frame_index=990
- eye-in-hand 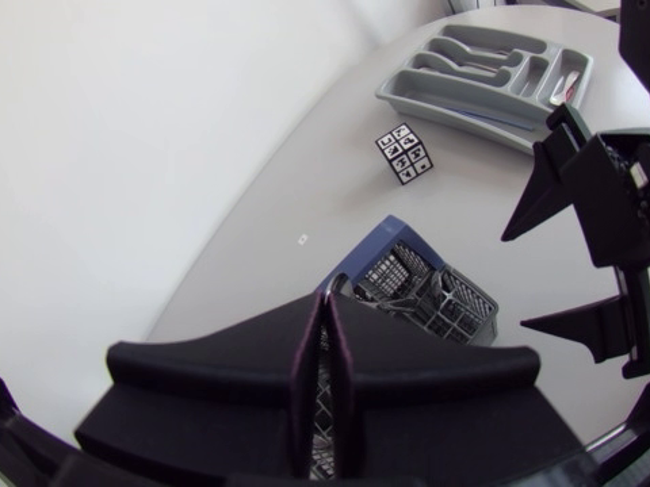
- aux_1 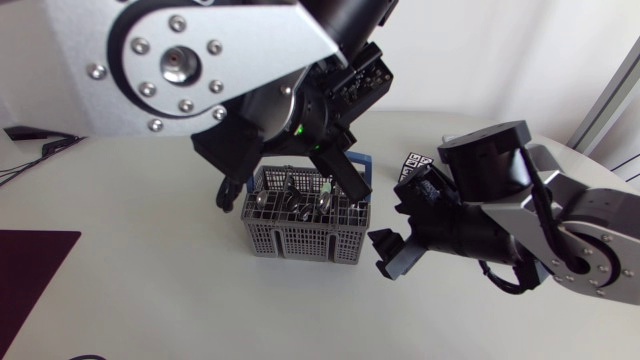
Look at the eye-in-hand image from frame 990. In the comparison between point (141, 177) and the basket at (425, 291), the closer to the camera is the basket at (425, 291).
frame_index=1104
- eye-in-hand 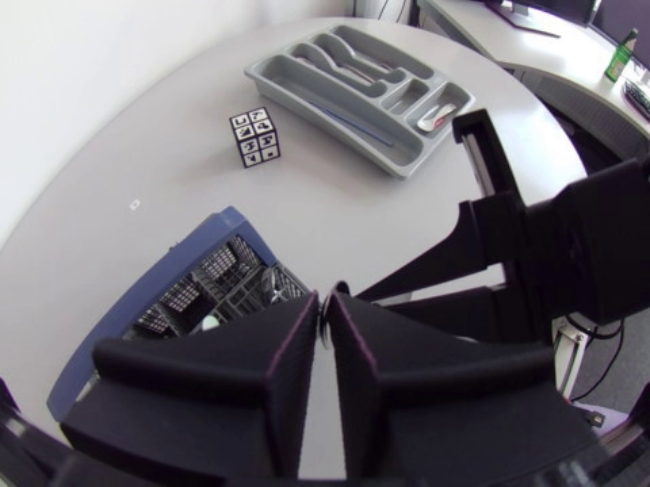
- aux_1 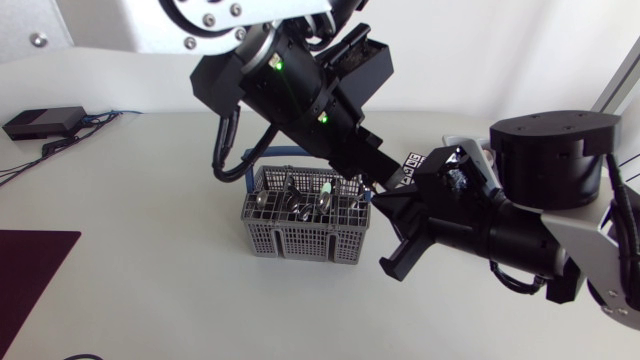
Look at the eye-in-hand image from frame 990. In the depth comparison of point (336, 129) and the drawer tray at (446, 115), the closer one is the drawer tray at (446, 115).
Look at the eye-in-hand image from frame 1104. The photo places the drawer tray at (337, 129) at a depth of 43.5 cm.
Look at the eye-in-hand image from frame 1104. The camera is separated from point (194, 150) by 47.7 cm.
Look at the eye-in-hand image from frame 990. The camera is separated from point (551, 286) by 28.5 cm.
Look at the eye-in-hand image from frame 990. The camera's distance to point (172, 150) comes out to 59.2 cm.
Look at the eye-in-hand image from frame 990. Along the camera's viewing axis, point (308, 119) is 73.5 cm out.
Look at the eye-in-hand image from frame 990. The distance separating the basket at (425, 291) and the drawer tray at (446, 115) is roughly 31.4 cm.
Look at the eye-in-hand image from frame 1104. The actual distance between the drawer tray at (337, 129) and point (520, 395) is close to 44.1 cm.
